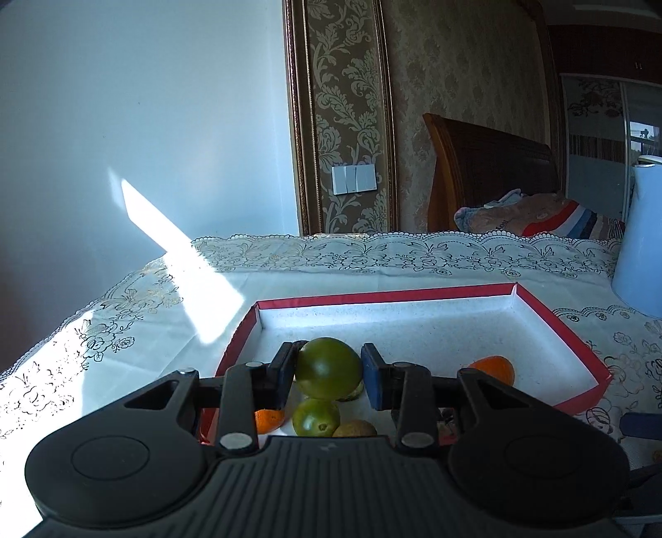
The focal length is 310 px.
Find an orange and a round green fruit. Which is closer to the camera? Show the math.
Orange: at (267, 419), depth ≈ 19.4 cm
Round green fruit: at (329, 371), depth ≈ 13.7 cm
Depths: 13.7 < 19.4
Answer: round green fruit
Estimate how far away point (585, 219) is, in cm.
136.5
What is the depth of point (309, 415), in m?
0.189
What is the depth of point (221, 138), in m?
0.776
